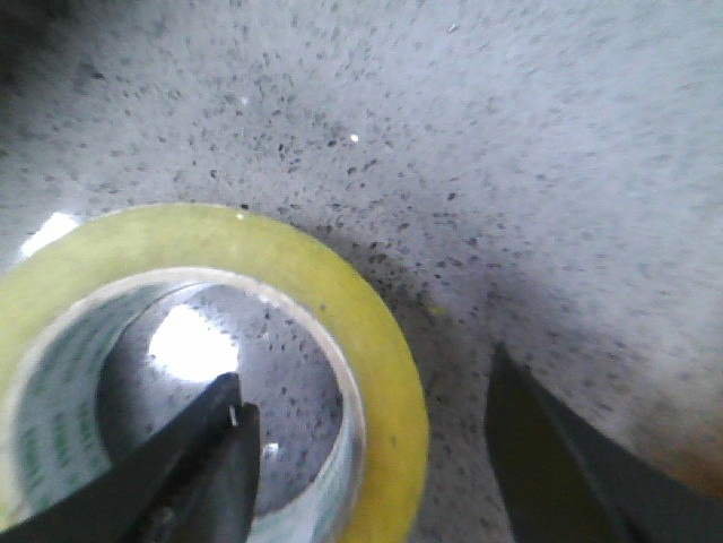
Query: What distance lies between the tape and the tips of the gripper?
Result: Approximately 65 mm.
